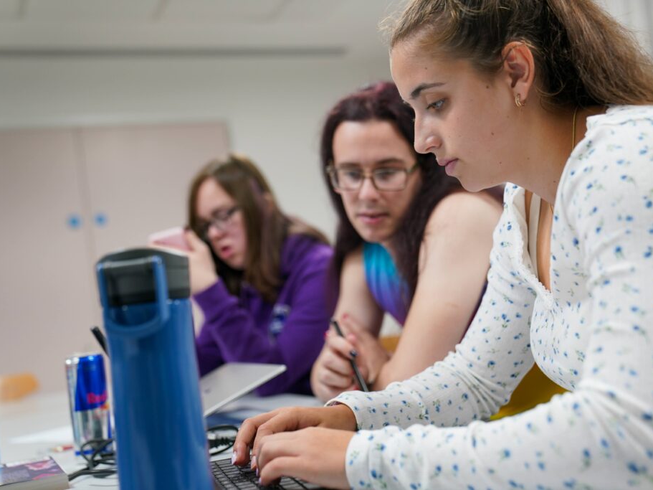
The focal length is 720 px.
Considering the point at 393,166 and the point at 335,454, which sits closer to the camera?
the point at 335,454

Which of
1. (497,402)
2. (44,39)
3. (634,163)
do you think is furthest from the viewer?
(44,39)

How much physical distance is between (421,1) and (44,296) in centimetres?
349

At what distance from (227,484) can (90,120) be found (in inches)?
145

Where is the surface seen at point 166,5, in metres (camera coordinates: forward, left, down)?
(3.45, 0.76, -1.14)

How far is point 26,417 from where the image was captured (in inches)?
71.7

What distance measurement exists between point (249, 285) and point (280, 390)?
1.50ft

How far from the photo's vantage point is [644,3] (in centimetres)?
287

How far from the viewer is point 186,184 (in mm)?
4287

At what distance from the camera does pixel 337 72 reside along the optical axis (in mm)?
4707

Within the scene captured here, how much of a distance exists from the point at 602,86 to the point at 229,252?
4.69ft

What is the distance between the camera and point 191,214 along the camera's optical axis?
7.15ft

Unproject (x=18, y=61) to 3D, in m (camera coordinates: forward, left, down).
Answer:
(4.01, 1.70, -1.01)

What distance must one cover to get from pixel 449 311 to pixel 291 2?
2688 mm

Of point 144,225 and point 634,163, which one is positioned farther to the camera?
point 144,225

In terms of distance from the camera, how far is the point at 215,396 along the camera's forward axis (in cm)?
145

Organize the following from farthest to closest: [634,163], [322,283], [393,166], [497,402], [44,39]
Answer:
[44,39], [322,283], [393,166], [497,402], [634,163]

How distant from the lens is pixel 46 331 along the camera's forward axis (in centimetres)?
392

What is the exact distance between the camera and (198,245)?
202 cm

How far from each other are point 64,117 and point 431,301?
3.40 m

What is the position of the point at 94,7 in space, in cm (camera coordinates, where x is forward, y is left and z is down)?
(337, 107, -110)

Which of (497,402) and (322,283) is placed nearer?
(497,402)

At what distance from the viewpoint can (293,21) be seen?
3.89 m
